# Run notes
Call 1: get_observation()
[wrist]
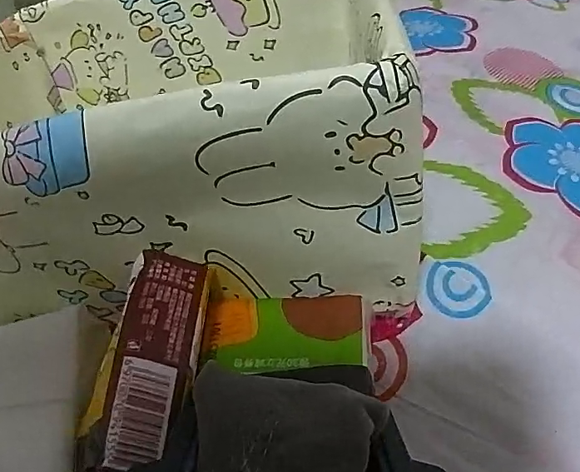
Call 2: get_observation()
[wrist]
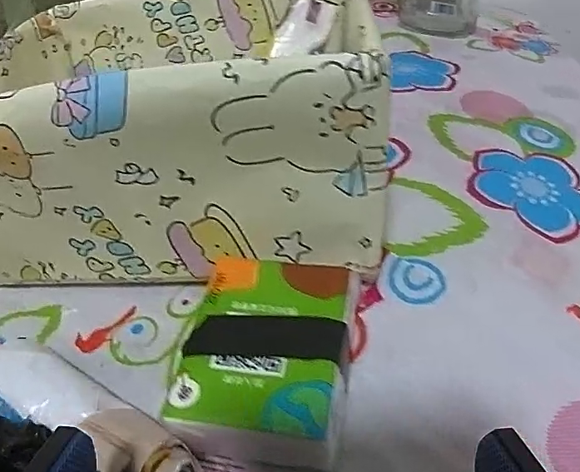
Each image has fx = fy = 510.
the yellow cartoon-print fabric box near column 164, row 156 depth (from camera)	6.7 inches
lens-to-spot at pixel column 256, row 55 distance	11.4 inches
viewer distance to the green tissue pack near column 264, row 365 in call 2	6.0 inches
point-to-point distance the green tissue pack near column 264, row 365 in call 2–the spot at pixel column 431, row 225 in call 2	4.8 inches
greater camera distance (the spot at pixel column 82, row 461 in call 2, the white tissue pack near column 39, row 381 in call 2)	the white tissue pack near column 39, row 381 in call 2
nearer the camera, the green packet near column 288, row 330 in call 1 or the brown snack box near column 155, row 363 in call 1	the brown snack box
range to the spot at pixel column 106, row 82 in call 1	10.7 inches
